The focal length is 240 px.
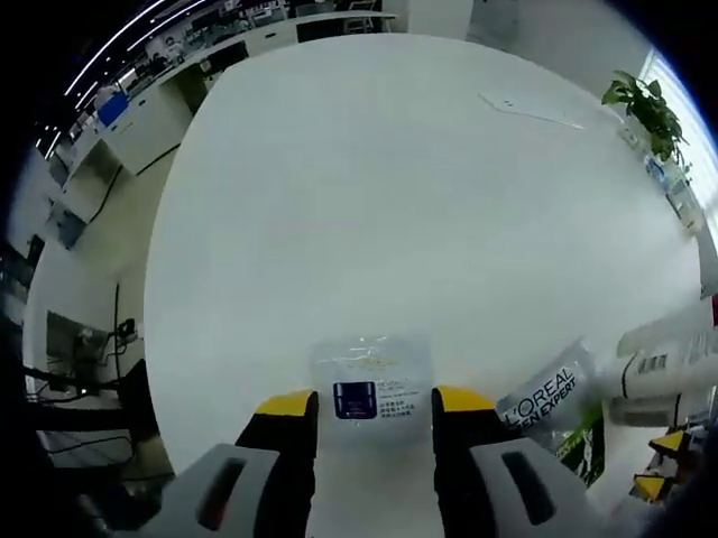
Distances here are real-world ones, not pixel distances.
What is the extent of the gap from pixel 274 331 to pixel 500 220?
6.87 inches

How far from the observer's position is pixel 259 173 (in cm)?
17.2

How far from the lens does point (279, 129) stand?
195 mm

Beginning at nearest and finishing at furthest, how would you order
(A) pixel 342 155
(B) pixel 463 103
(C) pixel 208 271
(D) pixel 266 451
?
1. (D) pixel 266 451
2. (C) pixel 208 271
3. (A) pixel 342 155
4. (B) pixel 463 103

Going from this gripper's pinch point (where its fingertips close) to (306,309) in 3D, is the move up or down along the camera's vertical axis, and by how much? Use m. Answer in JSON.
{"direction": "up", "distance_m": 0.035}

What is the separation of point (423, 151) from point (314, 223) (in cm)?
11.4

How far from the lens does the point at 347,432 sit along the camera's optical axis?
110 mm

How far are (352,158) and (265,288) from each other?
0.403ft

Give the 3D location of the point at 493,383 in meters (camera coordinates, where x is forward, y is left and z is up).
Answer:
(0.118, -0.073, -0.059)

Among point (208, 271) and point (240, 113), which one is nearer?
point (208, 271)

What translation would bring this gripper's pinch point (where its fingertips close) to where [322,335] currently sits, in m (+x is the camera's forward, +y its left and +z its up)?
(0.004, 0.024, 0.021)

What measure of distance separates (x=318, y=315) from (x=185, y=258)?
124 mm

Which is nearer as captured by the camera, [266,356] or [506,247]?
[266,356]

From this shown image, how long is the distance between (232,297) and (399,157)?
0.165 meters

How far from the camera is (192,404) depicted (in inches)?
4.34

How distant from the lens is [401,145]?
0.594 ft

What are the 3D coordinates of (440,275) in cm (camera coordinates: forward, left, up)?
(14.0, -4.3, 0.5)

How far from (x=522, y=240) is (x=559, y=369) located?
0.099 metres

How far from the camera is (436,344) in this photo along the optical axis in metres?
0.127

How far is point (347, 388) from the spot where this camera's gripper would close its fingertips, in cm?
1.3

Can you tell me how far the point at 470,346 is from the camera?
126mm

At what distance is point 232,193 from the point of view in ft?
0.544

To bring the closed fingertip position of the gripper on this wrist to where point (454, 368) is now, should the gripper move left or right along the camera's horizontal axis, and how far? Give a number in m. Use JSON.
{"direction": "right", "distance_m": 0.051}

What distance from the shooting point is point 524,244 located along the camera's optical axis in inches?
5.85

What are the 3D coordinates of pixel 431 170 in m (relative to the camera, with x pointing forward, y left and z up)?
(0.170, -0.049, 0.090)

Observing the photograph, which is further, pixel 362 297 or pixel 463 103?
pixel 463 103

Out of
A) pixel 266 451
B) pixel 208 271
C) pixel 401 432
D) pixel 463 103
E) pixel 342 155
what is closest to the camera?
pixel 266 451
